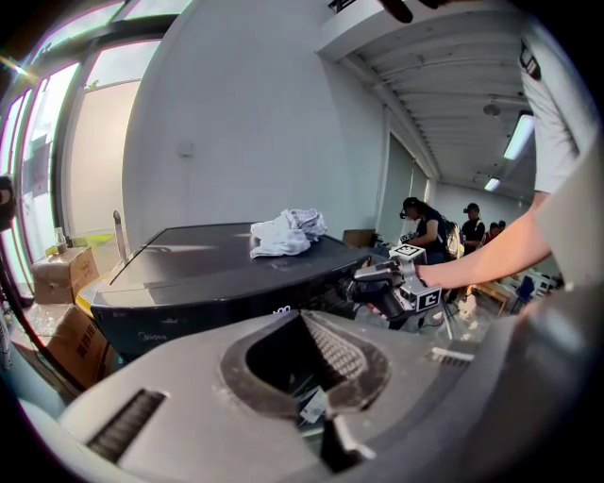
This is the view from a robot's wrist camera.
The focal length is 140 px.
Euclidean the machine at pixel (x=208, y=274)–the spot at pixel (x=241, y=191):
28.2 in
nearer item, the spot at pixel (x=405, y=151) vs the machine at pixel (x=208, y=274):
The machine at pixel (x=208, y=274)
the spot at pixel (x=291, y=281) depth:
8.7 in
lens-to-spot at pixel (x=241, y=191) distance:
31.3 in
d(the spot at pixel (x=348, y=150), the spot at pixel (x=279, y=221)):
47.9 in
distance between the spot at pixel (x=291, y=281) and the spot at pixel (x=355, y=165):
55.9 in
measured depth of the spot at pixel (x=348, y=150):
45.1 in
